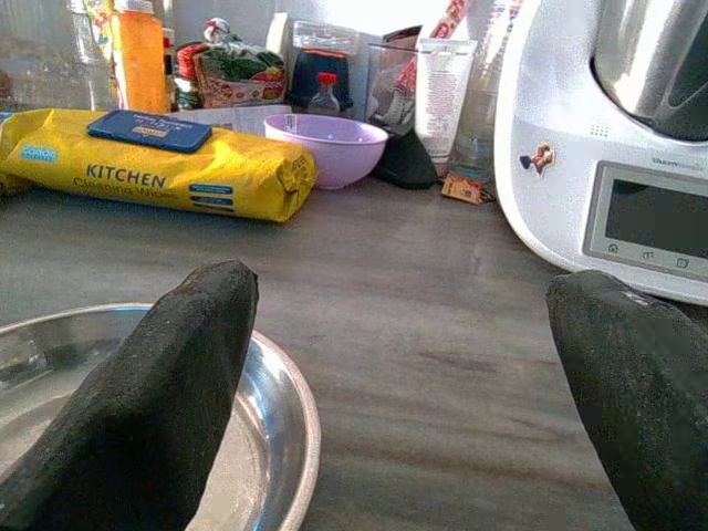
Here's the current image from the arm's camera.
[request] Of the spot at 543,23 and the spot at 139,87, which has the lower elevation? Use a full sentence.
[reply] The one that's lower is the spot at 139,87.
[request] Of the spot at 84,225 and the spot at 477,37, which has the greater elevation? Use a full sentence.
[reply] The one that's higher is the spot at 477,37.
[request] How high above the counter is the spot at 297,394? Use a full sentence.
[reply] The spot at 297,394 is 2.9 centimeters above the counter.
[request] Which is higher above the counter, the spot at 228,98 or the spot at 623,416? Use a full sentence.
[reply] Of the spot at 228,98 and the spot at 623,416, the spot at 623,416 is higher.
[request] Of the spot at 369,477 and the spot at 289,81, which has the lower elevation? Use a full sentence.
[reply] The one that's lower is the spot at 369,477.
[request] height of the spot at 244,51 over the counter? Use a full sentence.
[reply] Relative to the counter, the height of the spot at 244,51 is 12.1 centimeters.
